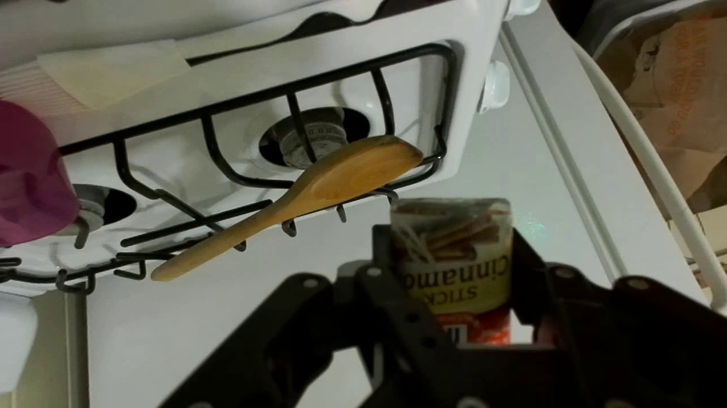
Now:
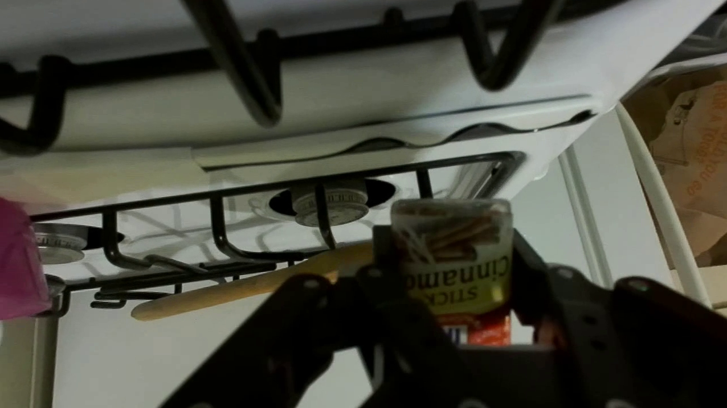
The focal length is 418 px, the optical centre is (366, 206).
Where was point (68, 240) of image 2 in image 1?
[88, 204]
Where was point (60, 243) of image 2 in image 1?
[81, 207]
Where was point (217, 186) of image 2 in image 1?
[203, 99]
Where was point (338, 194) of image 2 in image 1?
[317, 128]
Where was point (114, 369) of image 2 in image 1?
[142, 355]
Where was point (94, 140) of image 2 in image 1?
[98, 34]
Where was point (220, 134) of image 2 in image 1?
[195, 23]
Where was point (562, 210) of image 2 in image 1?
[538, 147]
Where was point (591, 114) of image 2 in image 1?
out of view
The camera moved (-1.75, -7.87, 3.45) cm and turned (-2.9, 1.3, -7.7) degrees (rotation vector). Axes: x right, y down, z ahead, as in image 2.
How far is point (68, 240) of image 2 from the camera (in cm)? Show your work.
Match in image 1: (88, 204)
Lens distortion: small
Corrected for the turn = (88, 204) rotated by (2.9, -1.3, 7.7) degrees = (77, 144)
Parallax in y = 144 - 240 = -96 px
Pixels from centre = 144 - 206 = -62 px
Depth = (focal length × move down - pixels from centre × move ahead) / parallax = (418 × (-7.87) - (-62) × 3.45) / (-96) = (-3289.66 - (-213.9)) / (-96) = -3075.76 / (-96) = 32.0 cm
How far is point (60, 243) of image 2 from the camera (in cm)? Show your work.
Match in image 1: (81, 207)
Lens distortion: small
Corrected for the turn = (81, 207) rotated by (2.9, -1.3, 7.7) degrees = (70, 146)
Parallax in y = 146 - 243 = -97 px
Pixels from centre = 146 - 206 = -60 px
Depth = (focal length × move down - pixels from centre × move ahead) / parallax = (418 × (-7.87) - (-60) × 3.45) / (-97) = (-3289.66 - (-207)) / (-97) = -3082.66 / (-97) = 31.8 cm
